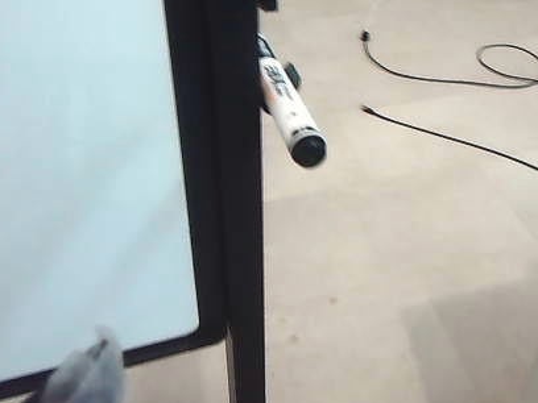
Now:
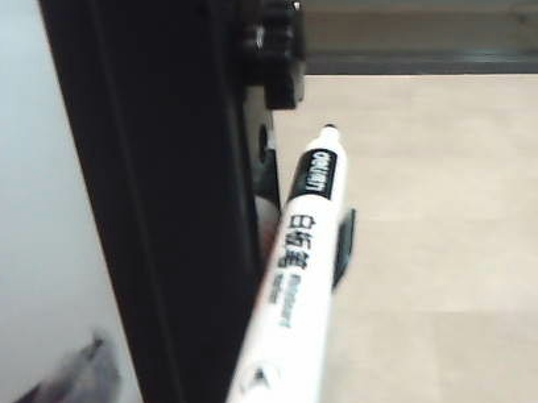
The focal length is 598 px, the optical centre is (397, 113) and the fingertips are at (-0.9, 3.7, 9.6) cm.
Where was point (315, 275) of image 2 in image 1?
[291, 85]
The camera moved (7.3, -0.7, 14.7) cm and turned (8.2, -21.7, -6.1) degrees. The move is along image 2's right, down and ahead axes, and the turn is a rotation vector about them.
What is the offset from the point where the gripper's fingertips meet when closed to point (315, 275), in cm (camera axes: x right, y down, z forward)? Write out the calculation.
Same point in image 1: (291, 85)
Lens distortion: small
Without the rotation = (291, 85) rotated by (-8.2, 21.7, 6.1) degrees = (519, 173)
Parallax in x = 519 - 315 = 204 px
Pixels from centre = 519 - 397 = 122 px
Depth = (focal length · move right - pixels from centre · move ahead) / parallax = (598 · 7.3 - 122 · 14.7) / 204 = (4365.4 - 1793.4) / 204 = 2572 / 204 = 12.6 cm
Right of the camera = (x - centre x) · depth / focal length = (315 - 397) · 12.6 / 598 = -1.7 cm
Down from the camera = (y - centre y) · depth / focal length = (275 - 113) · 12.6 / 598 = 3.4 cm
From the fingertips = (right, down, depth) - fingertips = (-1.7, 3.4, 12.6) - (-0.9, 3.7, 9.6) = (-0.8, -0.3, 3.0) cm
Between the fingers? no
